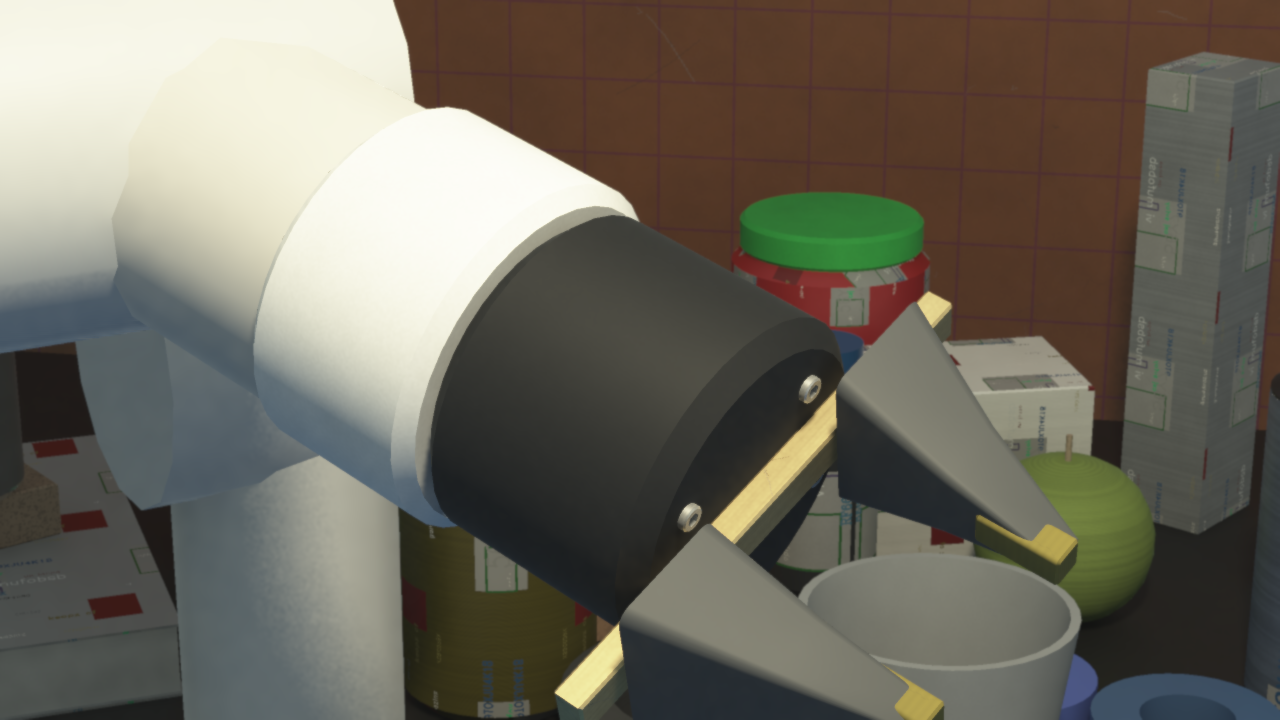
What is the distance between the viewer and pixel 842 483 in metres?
0.446

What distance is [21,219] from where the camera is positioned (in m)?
0.456

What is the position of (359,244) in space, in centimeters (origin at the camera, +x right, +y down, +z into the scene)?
(-4.9, -2.0, 43.4)

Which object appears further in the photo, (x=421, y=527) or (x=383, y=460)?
(x=421, y=527)

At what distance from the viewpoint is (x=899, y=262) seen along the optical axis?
104.6 centimetres

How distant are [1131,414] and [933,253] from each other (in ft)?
0.796

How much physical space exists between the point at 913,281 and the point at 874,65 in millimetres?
211

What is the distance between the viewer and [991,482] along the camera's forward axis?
422mm

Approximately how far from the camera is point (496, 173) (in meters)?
0.441

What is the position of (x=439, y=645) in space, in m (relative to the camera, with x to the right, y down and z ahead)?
(-0.069, 0.099, 0.851)

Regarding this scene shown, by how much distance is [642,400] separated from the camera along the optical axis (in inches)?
16.12

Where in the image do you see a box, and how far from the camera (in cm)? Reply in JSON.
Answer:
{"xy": [1201, 285], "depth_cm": 99.4}

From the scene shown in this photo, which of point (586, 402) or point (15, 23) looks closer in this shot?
point (586, 402)

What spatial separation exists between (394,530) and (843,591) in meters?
0.152

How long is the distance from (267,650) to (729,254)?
2.045ft

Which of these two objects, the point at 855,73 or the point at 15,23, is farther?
the point at 855,73

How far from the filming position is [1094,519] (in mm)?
908

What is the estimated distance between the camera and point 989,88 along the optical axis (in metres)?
1.222
